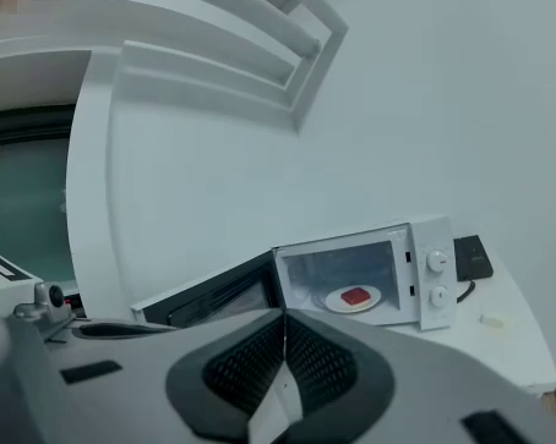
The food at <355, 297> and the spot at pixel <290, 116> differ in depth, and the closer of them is the food at <355, 297>.
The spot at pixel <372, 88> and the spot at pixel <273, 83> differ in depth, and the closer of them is the spot at pixel <372, 88>.
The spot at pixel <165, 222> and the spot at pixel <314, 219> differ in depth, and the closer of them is the spot at pixel <165, 222>.
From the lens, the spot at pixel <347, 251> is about 679 millimeters away.
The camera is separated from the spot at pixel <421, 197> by 643 millimeters.
